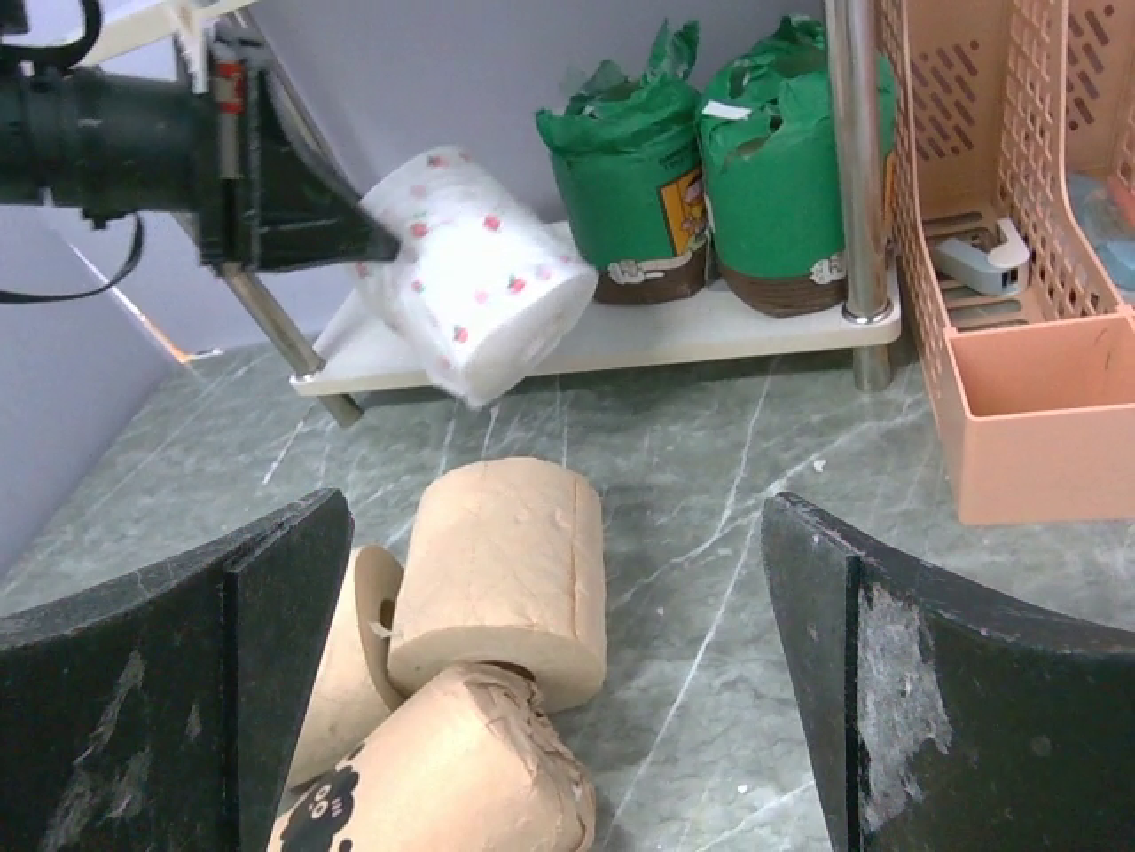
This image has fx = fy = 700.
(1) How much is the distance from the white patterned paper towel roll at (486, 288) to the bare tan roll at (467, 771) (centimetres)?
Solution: 23.4 cm
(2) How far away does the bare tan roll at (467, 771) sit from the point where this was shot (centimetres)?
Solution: 28.2 cm
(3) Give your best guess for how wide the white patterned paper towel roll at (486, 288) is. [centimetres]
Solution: 13.4 cm
